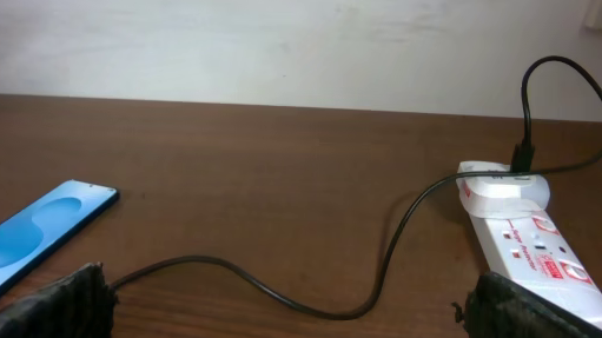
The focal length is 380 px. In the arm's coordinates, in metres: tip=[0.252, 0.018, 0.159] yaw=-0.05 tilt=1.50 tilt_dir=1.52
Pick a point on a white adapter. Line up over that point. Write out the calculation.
White adapter: at (529, 254)
Spot straight below the gripper: below the image
Offset right in the image ≈ 0.186 m
Offset up in the image ≈ 0.159 m
Image right, in the arm's axes = (cos(yaw), sin(yaw)) = (cos(-0.05), sin(-0.05)) = (0.999, -0.050)
Image up, in the arm's axes = (-sin(yaw), cos(yaw)) = (0.050, 0.999)
Move = offset right * image right + offset up * image up = 0.186 * (0.999, -0.050) + 0.159 * (0.050, 0.999) = (0.194, 0.150) m
Target = tip + move = (0.252, 0.018) + (0.194, 0.150) = (0.446, 0.168) m
Distance to move = sqrt(0.194^2 + 0.150^2) = 0.245 m
Lined up before the move (within 0.02 m)? 0.245 >= 0.02, so no
